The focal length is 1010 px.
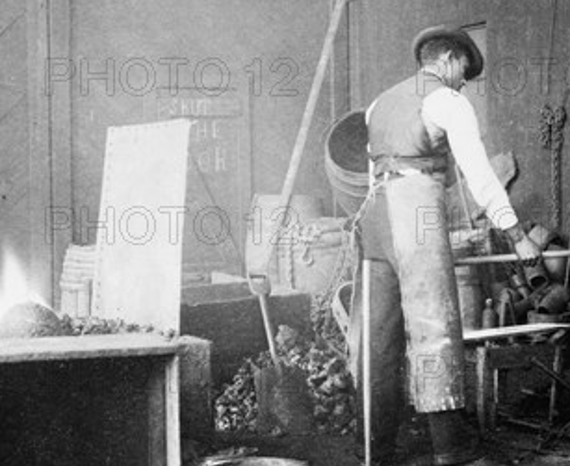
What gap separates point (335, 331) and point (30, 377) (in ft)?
12.2

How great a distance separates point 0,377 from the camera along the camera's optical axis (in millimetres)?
4824

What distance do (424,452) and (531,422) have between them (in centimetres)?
96

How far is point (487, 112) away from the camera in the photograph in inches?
380

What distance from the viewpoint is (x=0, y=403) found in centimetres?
477

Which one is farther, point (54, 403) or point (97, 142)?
point (97, 142)

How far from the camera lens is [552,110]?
8.84m

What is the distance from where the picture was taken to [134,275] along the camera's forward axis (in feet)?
18.1

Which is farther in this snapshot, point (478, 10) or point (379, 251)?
point (478, 10)

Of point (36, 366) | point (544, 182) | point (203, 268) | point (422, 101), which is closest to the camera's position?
point (36, 366)

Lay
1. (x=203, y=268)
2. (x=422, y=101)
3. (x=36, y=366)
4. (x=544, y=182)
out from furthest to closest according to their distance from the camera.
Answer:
(x=203, y=268)
(x=544, y=182)
(x=422, y=101)
(x=36, y=366)

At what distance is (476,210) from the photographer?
9396 millimetres

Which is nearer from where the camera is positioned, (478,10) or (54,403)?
(54,403)

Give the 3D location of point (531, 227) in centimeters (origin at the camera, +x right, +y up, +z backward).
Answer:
(211, 5, -883)

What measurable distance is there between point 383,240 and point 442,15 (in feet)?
15.7

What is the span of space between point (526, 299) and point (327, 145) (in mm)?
2420

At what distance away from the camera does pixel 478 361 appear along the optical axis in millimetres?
6812

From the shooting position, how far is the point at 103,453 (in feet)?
16.1

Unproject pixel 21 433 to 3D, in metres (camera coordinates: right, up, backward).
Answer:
(-1.26, -0.96, -4.82)

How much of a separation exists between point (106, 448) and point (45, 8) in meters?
6.03

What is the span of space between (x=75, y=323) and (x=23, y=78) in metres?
5.39

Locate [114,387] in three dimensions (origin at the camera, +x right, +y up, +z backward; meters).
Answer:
(-0.82, -0.74, -4.84)

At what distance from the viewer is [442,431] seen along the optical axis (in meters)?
5.84
